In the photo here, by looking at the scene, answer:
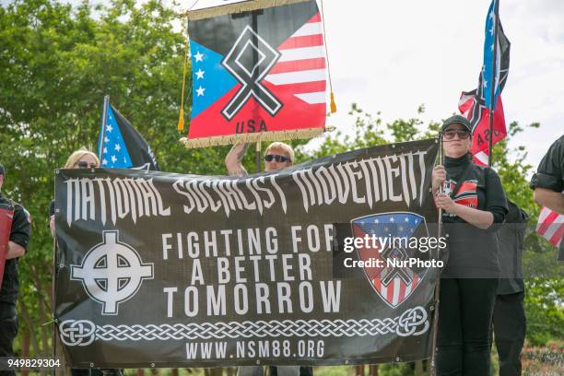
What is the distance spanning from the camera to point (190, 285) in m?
4.85

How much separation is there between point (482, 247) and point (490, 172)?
0.57m

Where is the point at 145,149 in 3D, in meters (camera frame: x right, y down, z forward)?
(-1.77, -0.50, 9.38)

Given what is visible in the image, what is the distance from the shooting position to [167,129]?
1831 cm

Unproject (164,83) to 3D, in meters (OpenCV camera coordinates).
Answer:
(-3.09, -2.75, 19.00)

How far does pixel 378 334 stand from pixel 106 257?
1.92 meters

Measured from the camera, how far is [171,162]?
19312 mm

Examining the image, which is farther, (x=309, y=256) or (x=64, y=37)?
(x=64, y=37)

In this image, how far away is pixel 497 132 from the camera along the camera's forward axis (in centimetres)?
916

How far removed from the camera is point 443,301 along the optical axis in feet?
15.4

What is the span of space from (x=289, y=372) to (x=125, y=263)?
1443 mm

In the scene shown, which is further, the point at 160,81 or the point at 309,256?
the point at 160,81

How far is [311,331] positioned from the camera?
467 centimetres

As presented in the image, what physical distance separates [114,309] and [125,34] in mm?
15782

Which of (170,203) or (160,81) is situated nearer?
(170,203)

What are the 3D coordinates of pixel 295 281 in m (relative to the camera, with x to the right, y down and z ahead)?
(0.09, 0.61, 4.74)

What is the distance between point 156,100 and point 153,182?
46.4 feet

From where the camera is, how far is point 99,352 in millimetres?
4871

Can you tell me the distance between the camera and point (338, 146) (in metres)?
29.5

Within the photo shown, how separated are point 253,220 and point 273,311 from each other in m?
0.62

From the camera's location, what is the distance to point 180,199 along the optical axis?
16.4ft
